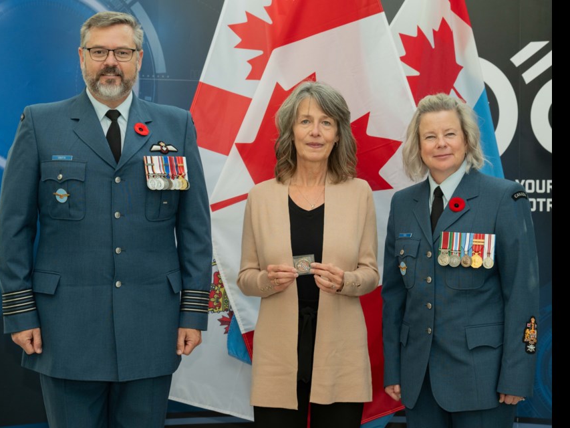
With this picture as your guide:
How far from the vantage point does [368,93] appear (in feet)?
9.77

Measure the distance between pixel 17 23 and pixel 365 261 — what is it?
227 cm

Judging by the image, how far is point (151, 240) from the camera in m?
2.11

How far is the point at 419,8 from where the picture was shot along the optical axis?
3.21 meters

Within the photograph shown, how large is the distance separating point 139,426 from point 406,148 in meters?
1.41

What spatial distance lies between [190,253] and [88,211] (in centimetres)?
39

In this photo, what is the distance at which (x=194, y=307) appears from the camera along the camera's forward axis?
7.17ft

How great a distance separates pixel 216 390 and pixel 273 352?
1.03 metres

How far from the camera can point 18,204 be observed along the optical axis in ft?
6.61

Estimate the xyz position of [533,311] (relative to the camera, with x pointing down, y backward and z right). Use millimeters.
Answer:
(336, -2086, 853)

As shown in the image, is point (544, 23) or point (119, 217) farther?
point (544, 23)

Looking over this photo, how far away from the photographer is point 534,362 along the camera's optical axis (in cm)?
207

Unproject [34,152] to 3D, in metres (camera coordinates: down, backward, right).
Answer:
(-0.21, -2.05, -0.86)

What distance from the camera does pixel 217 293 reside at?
3260mm

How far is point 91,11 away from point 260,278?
1.97 meters

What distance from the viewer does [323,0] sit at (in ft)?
9.83

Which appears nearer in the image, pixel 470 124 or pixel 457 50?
pixel 470 124

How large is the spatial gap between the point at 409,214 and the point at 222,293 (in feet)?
4.40

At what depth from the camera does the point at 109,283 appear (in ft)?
6.78

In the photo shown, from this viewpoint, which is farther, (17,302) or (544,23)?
(544,23)

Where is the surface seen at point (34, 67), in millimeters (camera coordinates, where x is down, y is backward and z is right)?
(-789, -3206, -1347)
